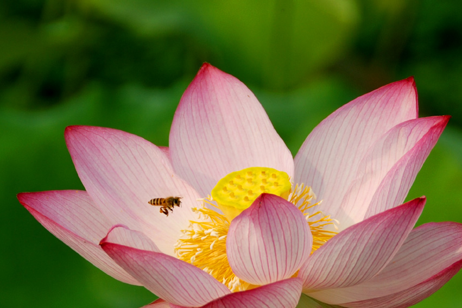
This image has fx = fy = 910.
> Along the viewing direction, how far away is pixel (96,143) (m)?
about 0.365 m
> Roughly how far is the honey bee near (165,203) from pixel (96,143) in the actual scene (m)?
about 0.037 m
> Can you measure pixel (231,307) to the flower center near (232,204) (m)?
about 0.072 m
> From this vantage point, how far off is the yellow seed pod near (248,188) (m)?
about 0.366 m
